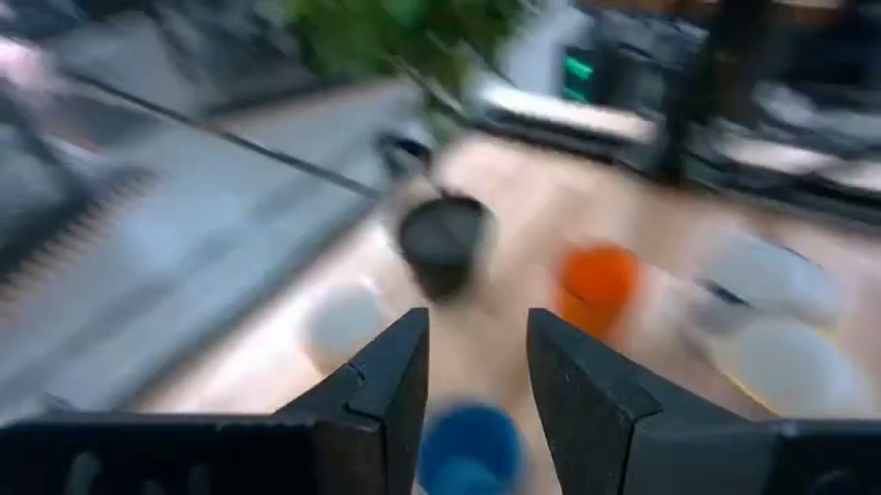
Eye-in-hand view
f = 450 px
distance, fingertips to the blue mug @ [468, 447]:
13 inches.
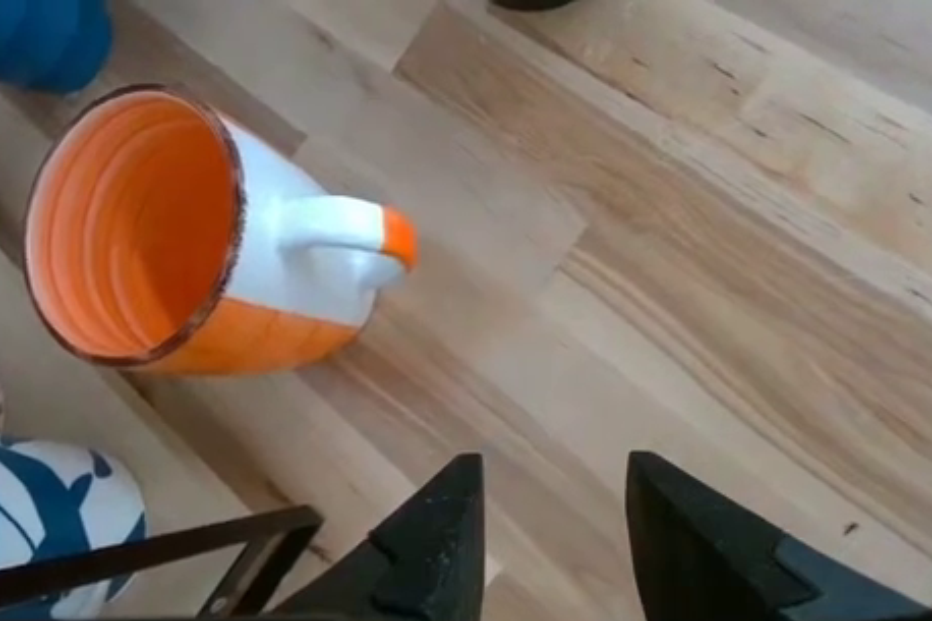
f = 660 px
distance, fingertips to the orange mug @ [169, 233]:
8 inches.
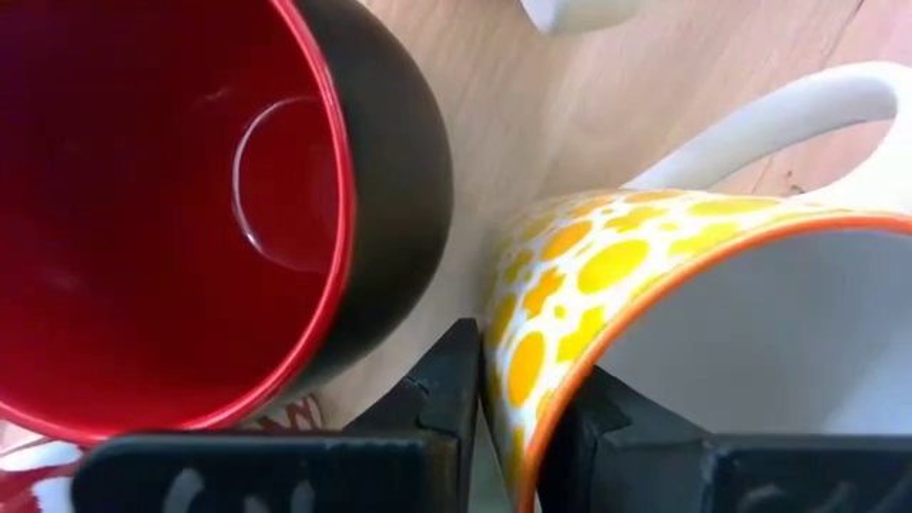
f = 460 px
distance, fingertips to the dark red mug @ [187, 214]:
4 inches.
